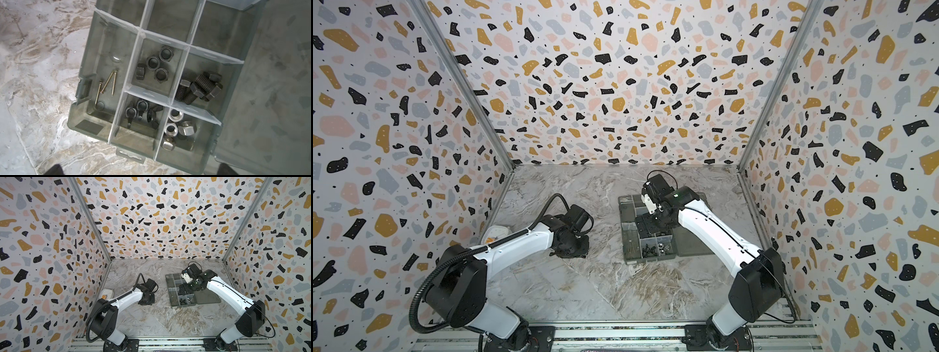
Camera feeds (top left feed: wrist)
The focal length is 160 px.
fingertip plane to the box lid at 308,65: 15 cm.
sideways and up-down end effector shift to the box lid at 308,65: 24 cm right and 1 cm up.
